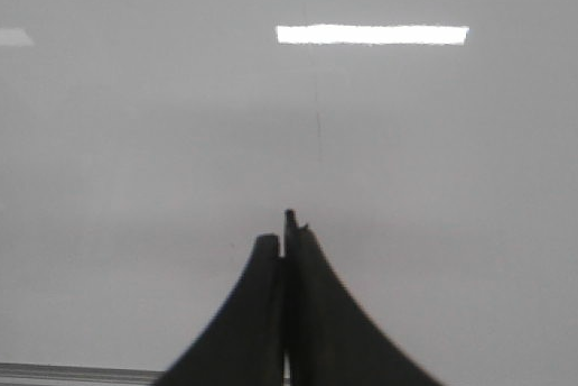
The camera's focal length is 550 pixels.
left/right distance from the fingertips to the whiteboard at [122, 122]
Give it in centimetres. Format: JSON Count right as positive.
Answer: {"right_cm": -9.2}
Measured only along the gripper's pointing direction, how far away from the fingertips is the whiteboard in centimetres? Format: JSON
Answer: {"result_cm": 19.6}
